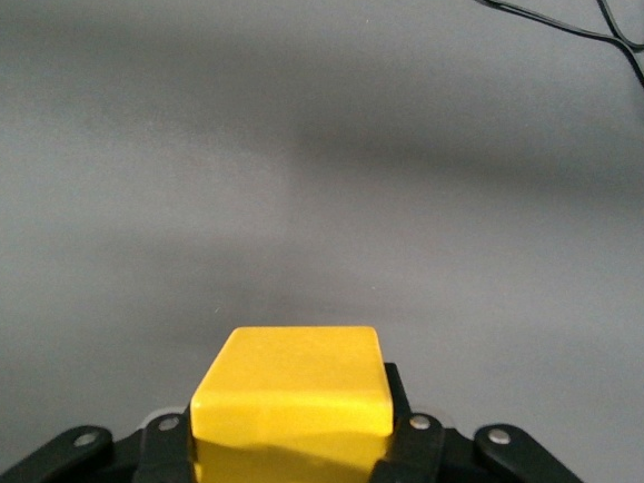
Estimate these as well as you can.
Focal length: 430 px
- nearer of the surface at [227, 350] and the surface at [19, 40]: the surface at [227, 350]
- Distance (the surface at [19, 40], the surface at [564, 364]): 552 mm
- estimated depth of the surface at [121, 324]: 397 mm
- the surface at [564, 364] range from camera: 368 mm
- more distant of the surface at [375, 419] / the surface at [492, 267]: the surface at [492, 267]
